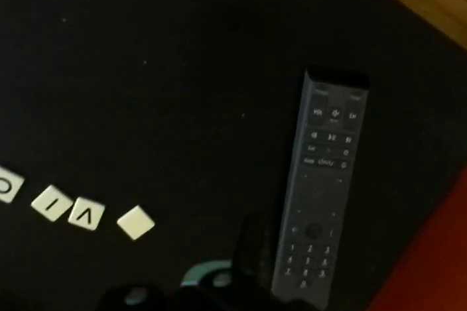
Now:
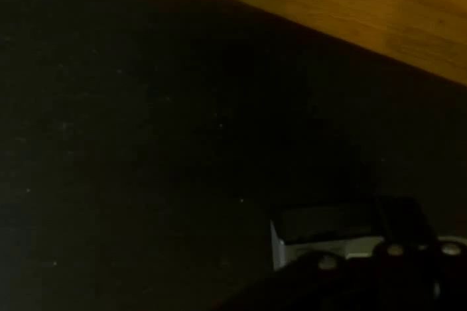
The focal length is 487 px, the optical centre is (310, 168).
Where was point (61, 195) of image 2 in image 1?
[196, 22]
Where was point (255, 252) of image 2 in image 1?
[291, 85]
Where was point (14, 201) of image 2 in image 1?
[171, 18]
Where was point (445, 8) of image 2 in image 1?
[428, 1]
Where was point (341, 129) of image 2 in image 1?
[355, 24]
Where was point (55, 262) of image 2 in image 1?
[182, 60]
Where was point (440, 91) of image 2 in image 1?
[413, 16]
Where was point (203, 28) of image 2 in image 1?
out of view
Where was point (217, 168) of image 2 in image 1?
[283, 28]
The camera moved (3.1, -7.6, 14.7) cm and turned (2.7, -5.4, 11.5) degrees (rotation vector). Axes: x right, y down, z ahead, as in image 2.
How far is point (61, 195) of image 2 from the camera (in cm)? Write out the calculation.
Match in image 1: (196, 22)
Lens distortion: small
With the camera's turn undone = (196, 22) rotated by (-2.7, 5.4, -11.5) degrees = (221, 69)
Shift in x = 221 − 61 = 160 px
Pixels from centre = 221 − 310 = -89 px
Depth = (focal length × move right − pixels from centre × move ahead) ÷ shift = (487 × 3.1 − (-89) × 14.7) ÷ 160 = (1509.7 − (-1308.3)) ÷ 160 = 2818 ÷ 160 = 17.6 cm
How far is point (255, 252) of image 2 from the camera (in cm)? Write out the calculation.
Match in image 1: (291, 85)
Lens distortion: small
With the camera's turn undone = (291, 85) rotated by (-2.7, 5.4, -11.5) degrees = (323, 109)
Shift in y = 109 − 252 = -143 px
Pixels from centre = 109 − 168 = -59 px
Depth = (focal length × move down − pixels from centre × move ahead) ÷ shift = (487 × (-7.6) − (-59) × 14.7) ÷ (-143) = (-3701.2 − (-867.3)) ÷ (-143) = -2833.9 ÷ (-143) = 19.8 cm
